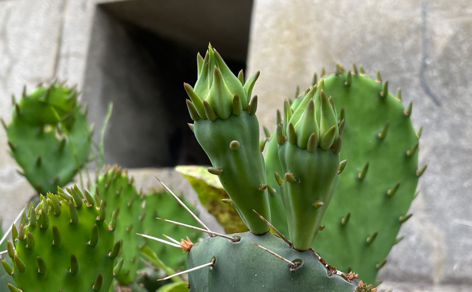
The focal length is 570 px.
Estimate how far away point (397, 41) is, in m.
0.60
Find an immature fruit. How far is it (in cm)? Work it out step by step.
Location: (231, 135)
Opposite edges: (209, 46), (259, 233)
Span in the image = √((259 − 209)² + (233 − 46)²) = 194 px
True span ≈ 7.1 cm
Depth = focal length × true span ÷ span in the image = 570 × 7.1 ÷ 194 = 20.9 cm
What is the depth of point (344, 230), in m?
0.30
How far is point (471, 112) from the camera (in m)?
0.57
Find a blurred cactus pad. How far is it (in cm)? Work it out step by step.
Location: (49, 135)
Opposite edges: (47, 85), (51, 191)
Span in the image = √((51 − 47)² + (191 − 85)²) = 106 px
True span ≈ 8.4 cm
Depth = focal length × true span ÷ span in the image = 570 × 8.4 ÷ 106 = 45.2 cm
